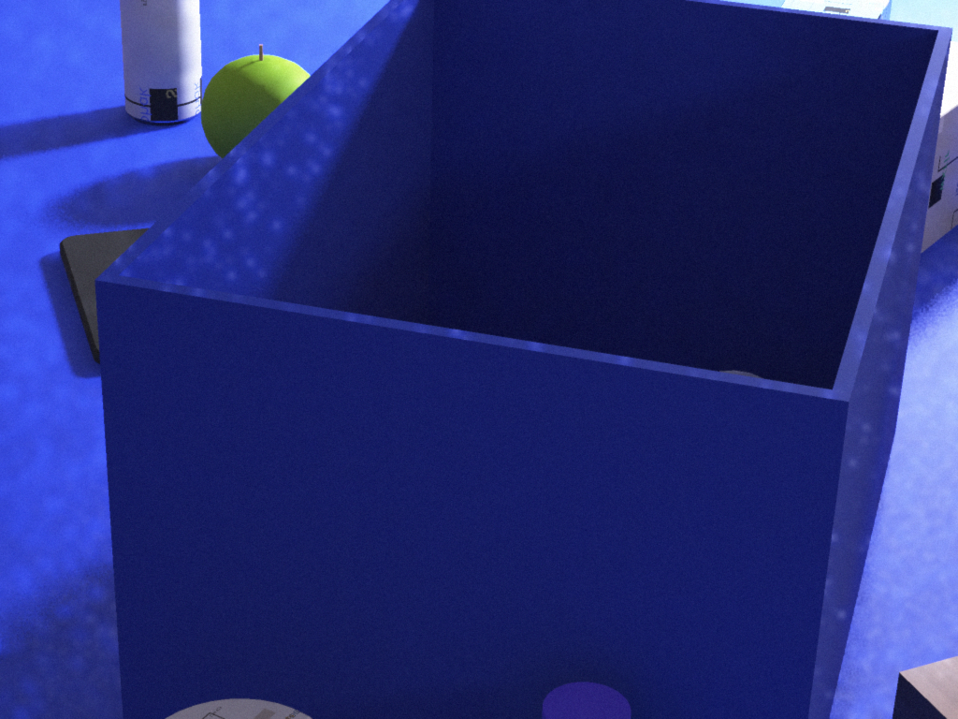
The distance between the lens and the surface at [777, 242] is 41.3 inches.
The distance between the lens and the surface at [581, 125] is 41.4 inches.
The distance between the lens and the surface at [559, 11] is 40.4 inches.
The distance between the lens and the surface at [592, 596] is 28.3 inches.
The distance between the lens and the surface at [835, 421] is 26.1 inches.
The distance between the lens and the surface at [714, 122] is 40.5 inches.
